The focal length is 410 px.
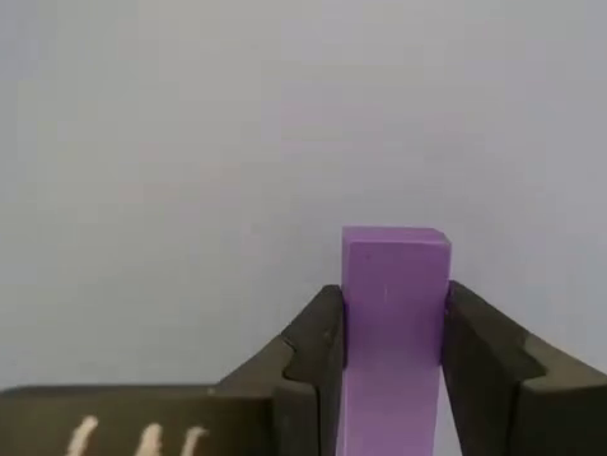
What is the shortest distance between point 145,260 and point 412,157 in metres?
0.097

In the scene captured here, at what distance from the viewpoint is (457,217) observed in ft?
0.448

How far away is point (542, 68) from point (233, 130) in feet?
0.350

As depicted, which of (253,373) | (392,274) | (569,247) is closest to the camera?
(253,373)

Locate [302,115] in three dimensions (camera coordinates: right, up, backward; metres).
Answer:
(0.000, 0.038, -0.139)

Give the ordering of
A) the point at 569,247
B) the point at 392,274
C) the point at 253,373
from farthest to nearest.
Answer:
the point at 569,247, the point at 392,274, the point at 253,373

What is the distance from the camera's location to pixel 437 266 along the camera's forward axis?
0.090 meters

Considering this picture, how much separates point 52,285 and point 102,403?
13.0 centimetres

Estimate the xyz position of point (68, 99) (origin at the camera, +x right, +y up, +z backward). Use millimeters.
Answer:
(-78, 42, -144)

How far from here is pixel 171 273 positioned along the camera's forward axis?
5.70 inches

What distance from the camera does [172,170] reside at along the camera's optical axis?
143mm

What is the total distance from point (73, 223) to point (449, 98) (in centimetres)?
13.4

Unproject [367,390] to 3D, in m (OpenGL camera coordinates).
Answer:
(0.015, -0.038, -0.096)

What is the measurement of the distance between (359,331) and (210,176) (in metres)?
0.077

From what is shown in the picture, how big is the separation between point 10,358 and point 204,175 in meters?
0.092

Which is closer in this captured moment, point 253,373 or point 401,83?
point 253,373

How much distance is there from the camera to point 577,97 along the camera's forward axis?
0.131 metres

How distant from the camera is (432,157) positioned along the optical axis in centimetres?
13.6

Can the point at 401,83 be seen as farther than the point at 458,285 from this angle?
Yes

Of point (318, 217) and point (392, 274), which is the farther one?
point (318, 217)

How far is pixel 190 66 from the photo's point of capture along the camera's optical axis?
14.1cm

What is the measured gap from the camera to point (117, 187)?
5.69 inches

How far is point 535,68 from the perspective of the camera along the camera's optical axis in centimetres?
13.2
